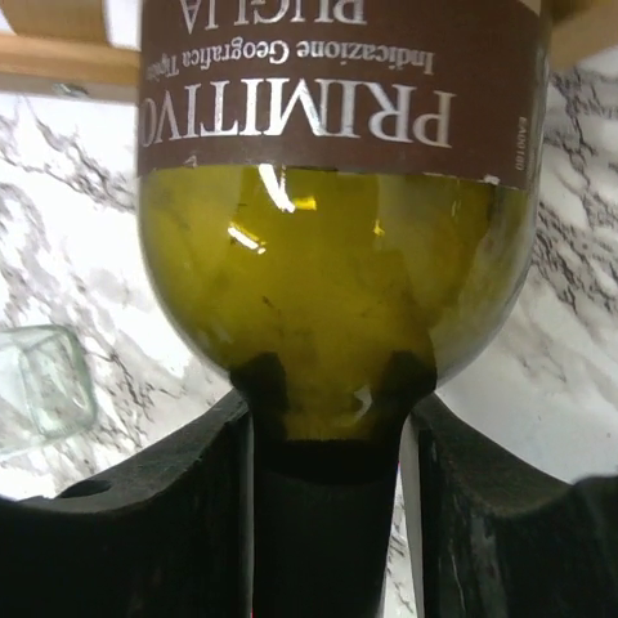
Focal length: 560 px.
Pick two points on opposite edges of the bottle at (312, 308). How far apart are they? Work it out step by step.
Actual span ≈ 6.8 cm
Endpoints: (165, 308), (509, 308)
Span in pixels = 509 − 165 = 344 px
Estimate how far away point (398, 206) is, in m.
0.092
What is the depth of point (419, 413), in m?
0.111
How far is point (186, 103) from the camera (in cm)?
9.3
